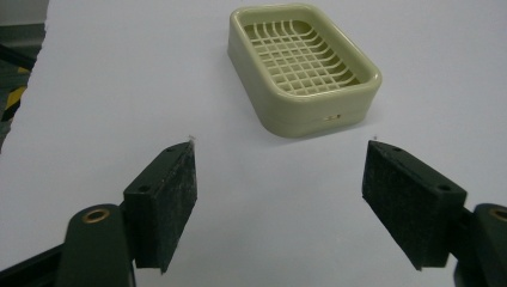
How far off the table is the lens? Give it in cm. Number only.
13.6
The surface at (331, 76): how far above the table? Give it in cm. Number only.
1.9
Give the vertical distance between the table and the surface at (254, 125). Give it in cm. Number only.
0.0
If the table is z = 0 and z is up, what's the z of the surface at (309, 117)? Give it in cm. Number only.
1.7
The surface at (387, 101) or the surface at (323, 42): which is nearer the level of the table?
surface at (387, 101)
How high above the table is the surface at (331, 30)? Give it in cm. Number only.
3.3
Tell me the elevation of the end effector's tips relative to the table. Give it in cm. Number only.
4.3
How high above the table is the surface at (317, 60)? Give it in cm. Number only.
1.9
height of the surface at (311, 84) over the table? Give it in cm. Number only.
1.8
